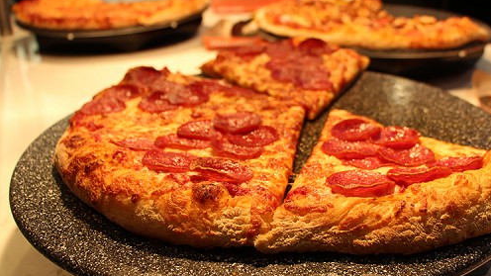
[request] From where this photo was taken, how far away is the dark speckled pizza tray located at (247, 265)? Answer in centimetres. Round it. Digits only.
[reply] 63
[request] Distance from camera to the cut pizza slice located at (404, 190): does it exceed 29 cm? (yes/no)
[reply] Yes
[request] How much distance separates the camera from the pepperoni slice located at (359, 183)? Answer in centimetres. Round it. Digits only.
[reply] 69
